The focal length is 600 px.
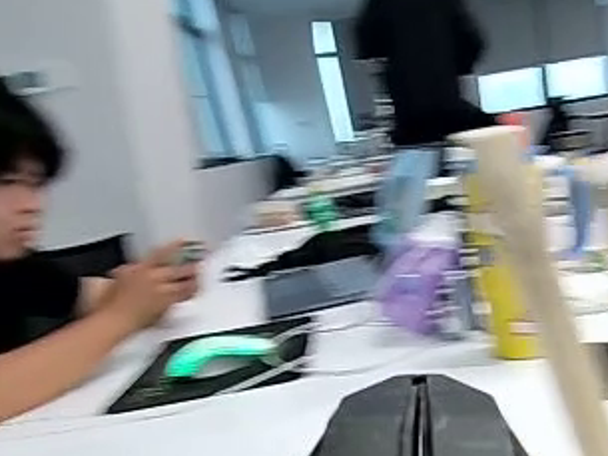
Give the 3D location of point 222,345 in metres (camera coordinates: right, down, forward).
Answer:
(-0.102, 0.147, 0.766)

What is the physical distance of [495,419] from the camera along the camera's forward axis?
0.242 feet

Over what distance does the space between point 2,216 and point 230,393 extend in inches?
18.22

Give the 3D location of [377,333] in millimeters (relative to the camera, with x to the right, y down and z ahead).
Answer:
(96, 138, 788)

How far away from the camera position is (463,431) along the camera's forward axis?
2.82 inches

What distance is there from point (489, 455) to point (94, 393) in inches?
31.06

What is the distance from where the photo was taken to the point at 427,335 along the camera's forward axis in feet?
2.402

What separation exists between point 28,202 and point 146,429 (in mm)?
476

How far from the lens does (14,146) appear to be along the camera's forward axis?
0.945 metres

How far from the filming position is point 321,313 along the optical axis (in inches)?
37.40

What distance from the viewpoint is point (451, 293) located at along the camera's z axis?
0.700m

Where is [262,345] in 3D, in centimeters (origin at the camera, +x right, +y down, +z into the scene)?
(-5.5, 15.1, 78.2)

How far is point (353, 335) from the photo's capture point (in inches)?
31.50

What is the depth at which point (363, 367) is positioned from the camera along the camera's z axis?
675 mm

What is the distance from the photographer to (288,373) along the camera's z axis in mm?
702
